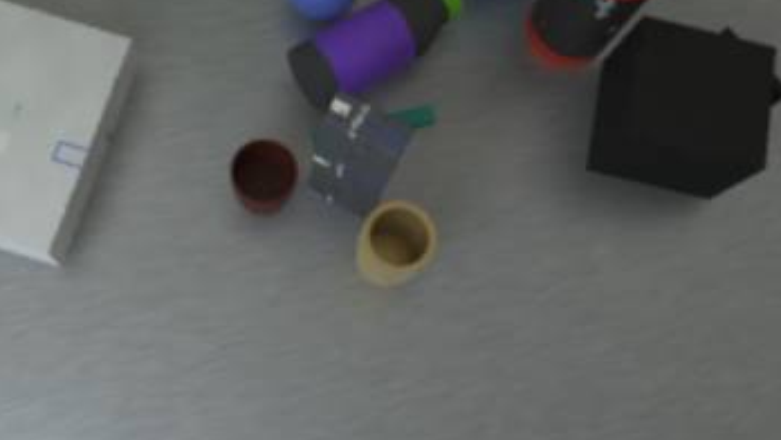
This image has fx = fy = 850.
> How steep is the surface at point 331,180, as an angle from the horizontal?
90°
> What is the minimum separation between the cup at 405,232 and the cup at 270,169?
2 inches
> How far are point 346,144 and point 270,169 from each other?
5 inches
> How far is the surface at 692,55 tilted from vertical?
90°
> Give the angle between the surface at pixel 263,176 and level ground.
0°
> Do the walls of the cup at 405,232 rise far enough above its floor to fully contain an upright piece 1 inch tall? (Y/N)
Y
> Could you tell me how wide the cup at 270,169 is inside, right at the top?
2 inches
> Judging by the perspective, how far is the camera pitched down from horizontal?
72°
